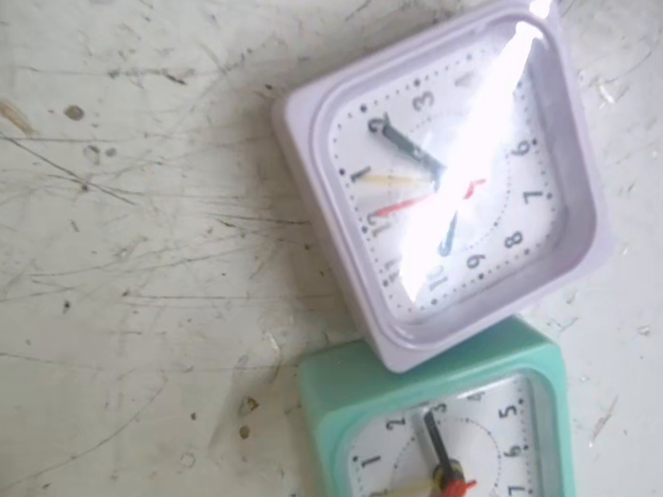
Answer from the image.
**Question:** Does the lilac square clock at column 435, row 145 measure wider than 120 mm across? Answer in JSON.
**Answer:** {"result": false}

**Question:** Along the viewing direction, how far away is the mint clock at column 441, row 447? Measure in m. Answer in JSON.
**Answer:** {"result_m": 0.130}

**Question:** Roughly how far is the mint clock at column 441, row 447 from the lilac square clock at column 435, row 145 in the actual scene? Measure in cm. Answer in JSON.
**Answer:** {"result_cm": 6.7}

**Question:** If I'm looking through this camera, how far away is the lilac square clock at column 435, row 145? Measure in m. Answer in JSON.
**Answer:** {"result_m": 0.116}

